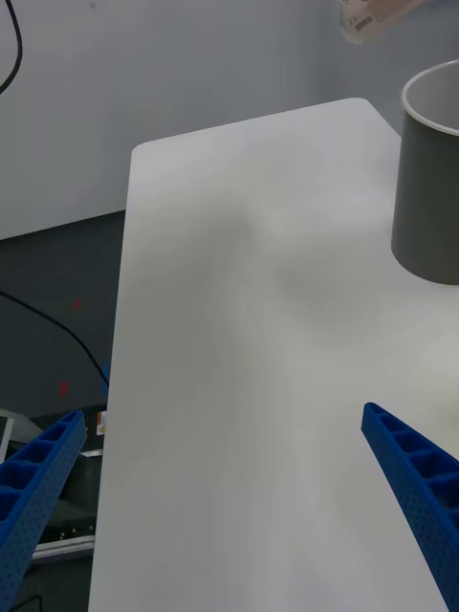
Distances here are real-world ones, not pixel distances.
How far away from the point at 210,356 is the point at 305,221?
29.5 centimetres

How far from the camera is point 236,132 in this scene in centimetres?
85.4

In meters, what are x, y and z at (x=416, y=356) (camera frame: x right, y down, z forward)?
(0.230, 0.057, 0.451)

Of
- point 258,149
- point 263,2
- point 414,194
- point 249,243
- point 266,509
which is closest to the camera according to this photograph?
point 266,509

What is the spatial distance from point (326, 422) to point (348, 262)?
0.826 feet

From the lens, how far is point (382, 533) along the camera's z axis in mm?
342

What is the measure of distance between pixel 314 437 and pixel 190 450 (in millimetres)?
132

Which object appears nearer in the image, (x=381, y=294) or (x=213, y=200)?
(x=381, y=294)

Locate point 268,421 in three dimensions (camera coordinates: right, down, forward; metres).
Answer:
(0.047, 0.124, 0.414)

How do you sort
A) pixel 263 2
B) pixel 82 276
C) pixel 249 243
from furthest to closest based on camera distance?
pixel 82 276 → pixel 263 2 → pixel 249 243

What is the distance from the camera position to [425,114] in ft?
1.550

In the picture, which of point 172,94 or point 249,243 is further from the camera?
point 172,94

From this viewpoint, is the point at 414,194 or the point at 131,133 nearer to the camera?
the point at 414,194

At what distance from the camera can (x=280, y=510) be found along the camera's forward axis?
0.360 m

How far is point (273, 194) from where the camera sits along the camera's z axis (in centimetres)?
68.2

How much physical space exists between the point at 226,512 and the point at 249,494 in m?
0.027

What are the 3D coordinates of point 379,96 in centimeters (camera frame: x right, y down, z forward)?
(75.5, -104.8, 182.8)

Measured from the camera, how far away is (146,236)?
2.090ft

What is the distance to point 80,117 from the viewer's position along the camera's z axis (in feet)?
5.316

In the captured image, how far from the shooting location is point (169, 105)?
65.60 inches

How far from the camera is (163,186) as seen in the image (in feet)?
2.437

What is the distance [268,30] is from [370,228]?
4.474ft

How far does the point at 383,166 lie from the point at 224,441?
1.906 ft
